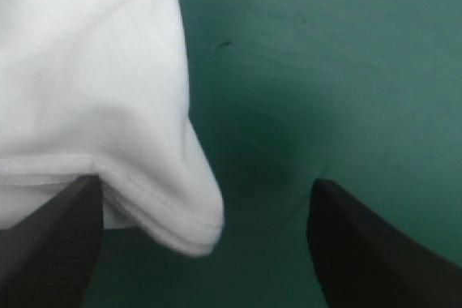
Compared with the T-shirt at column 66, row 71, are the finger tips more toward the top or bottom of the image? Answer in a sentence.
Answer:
The finger tips are closer to the bottom edge than the T-shirt at column 66, row 71.
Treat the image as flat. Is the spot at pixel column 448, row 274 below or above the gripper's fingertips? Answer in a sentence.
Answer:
The spot at pixel column 448, row 274 appears below the gripper's fingertips in the image.
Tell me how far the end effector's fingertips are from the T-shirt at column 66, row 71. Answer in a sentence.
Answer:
Measured from the fingertips, the T-shirt at column 66, row 71 is 5.8 cm away.
